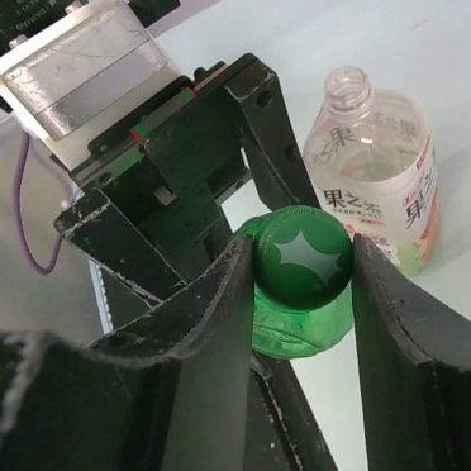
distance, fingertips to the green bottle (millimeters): 11
